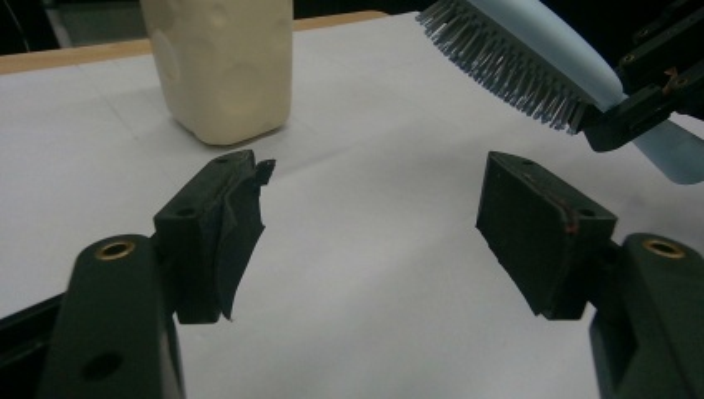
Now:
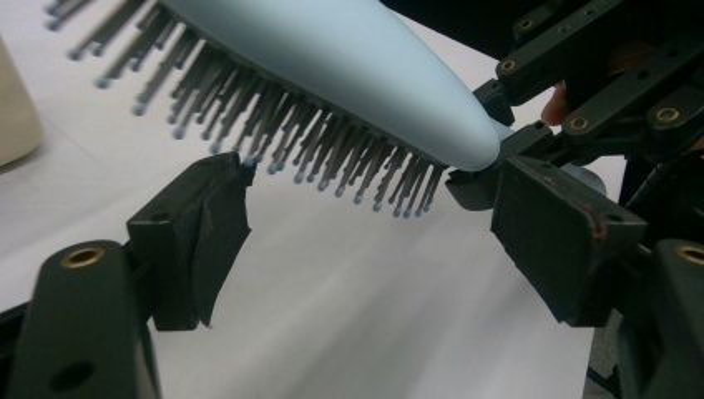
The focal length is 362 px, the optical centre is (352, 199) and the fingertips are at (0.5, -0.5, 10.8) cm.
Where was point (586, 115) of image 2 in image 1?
[687, 76]
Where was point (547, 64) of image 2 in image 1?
[659, 54]
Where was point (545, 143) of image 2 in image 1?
[655, 98]
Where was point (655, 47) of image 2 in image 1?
out of view
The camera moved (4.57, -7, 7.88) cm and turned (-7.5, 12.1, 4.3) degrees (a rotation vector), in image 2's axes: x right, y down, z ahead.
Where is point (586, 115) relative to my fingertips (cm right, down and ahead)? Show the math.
Match in image 1: (687, 76)
Lens distortion: small
Without the rotation = (687, 76) rotated by (7.5, -12.1, -4.3) degrees = (570, 23)
Disparity in y = 23 - 115 = -92 px
Pixels from centre = 23 - 199 = -176 px
Depth = (focal length * move down - pixels from centre * move ahead) / disparity = (362 * (-7) - (-176) * 7.88) / (-92) = (-2534 - (-1386.88)) / (-92) = -1147.12 / (-92) = 12.5 cm
Right of the camera = (x - centre x) * depth / focal length = (586 - 352) * 12.5 / 362 = 8.1 cm
Down from the camera = (y - centre y) * depth / focal length = (115 - 199) * 12.5 / 362 = -2.9 cm
From the fingertips = (right, down, depth) - fingertips = (8.1, -2.9, 12.5) - (0.5, -0.5, 10.8) = (7.6, -2.4, 1.7) cm
Would the fingertips close on that exact spot? no
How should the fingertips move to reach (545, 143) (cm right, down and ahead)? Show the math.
Match in image 1: (655, 98)
Lens distortion: small
Without the rotation = (655, 98) rotated by (7.5, -12.1, -4.3) degrees = (544, 44)
Disparity in y = 44 - 143 = -99 px
Pixels from centre = 44 - 199 = -155 px
Depth = (focal length * move down - pixels from centre * move ahead) / disparity = (362 * (-7) - (-155) * 7.88) / (-99) = (-2534 - (-1221.4)) / (-99) = -1312.6 / (-99) = 13.3 cm
Right of the camera = (x - centre x) * depth / focal length = (545 - 352) * 13.3 / 362 = 7.1 cm
Down from the camera = (y - centre y) * depth / focal length = (143 - 199) * 13.3 / 362 = -2.1 cm
From the fingertips = (right, down, depth) - fingertips = (7.1, -2.1, 13.3) - (0.5, -0.5, 10.8) = (6.6, -1.6, 2.5) cm
Would the fingertips close on that exact spot? no
